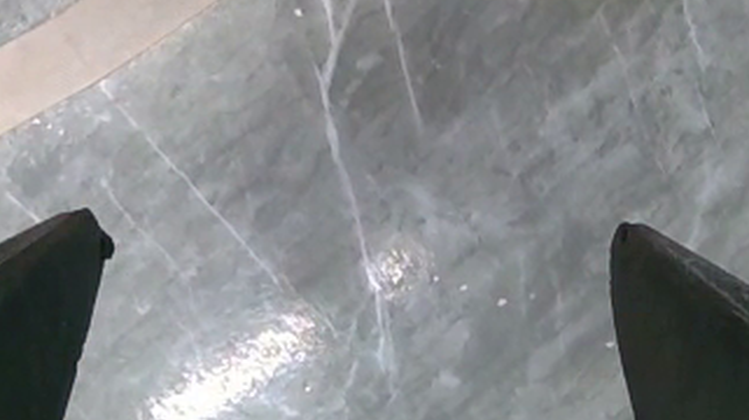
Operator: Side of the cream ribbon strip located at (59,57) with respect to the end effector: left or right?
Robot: left
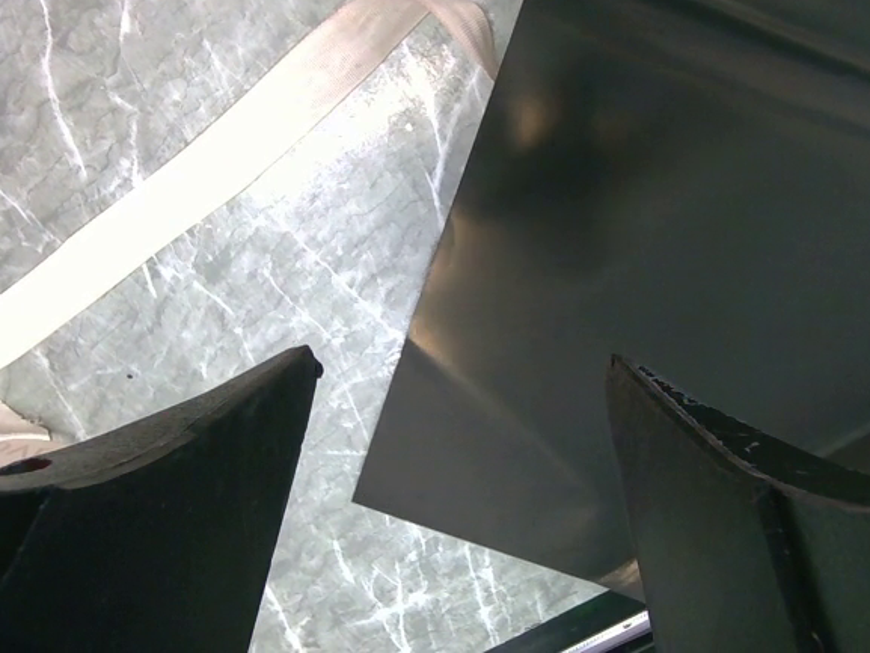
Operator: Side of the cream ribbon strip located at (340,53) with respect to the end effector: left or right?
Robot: left
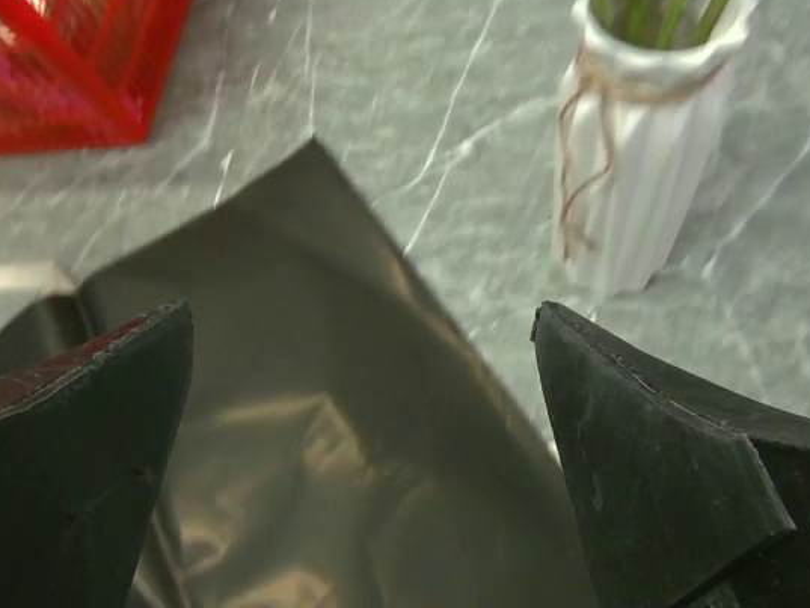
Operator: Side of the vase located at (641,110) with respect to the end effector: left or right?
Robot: right
